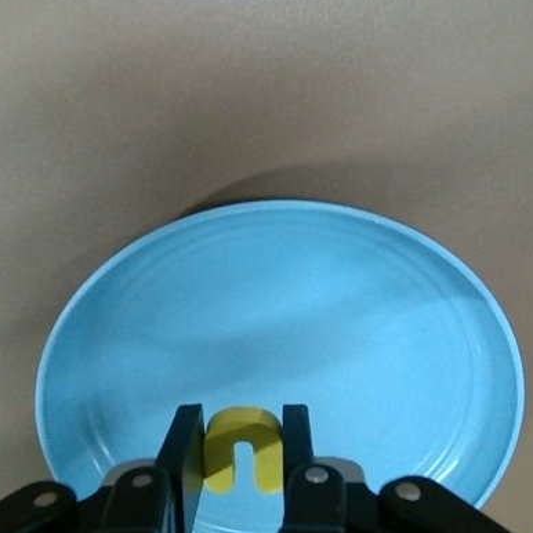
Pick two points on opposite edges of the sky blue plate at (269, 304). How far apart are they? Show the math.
Physical span ≈ 18.2 cm
Opposite edges: (47, 345), (519, 356)
Span in the image = sqrt((519 - 47)^2 + (356 - 345)^2) = 472 px
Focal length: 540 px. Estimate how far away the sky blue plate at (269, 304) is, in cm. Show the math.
Distance from the camera = focal length * physical span / span in the image = 540 * 18.2 / 472 = 20.8 cm
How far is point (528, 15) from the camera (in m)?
0.19
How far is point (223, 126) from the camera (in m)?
0.20
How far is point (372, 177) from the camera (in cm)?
20.7
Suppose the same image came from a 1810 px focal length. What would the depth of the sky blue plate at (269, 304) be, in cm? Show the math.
Distance from the camera = focal length * physical span / span in the image = 1810 * 18.2 / 472 = 69.8 cm
